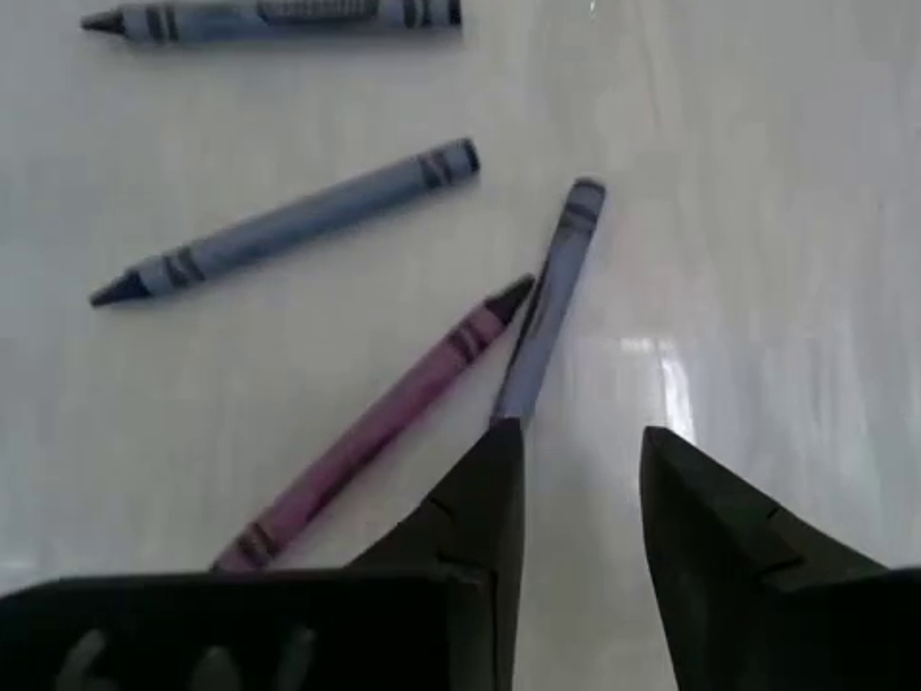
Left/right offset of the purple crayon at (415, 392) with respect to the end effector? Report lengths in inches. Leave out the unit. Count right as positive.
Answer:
-1.4
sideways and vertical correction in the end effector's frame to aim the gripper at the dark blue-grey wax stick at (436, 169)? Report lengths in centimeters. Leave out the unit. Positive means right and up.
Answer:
[-3.2, 4.3]
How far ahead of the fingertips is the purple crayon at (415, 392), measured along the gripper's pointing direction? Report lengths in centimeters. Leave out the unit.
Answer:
2.8
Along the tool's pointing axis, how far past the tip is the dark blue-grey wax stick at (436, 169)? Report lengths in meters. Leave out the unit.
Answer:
0.057
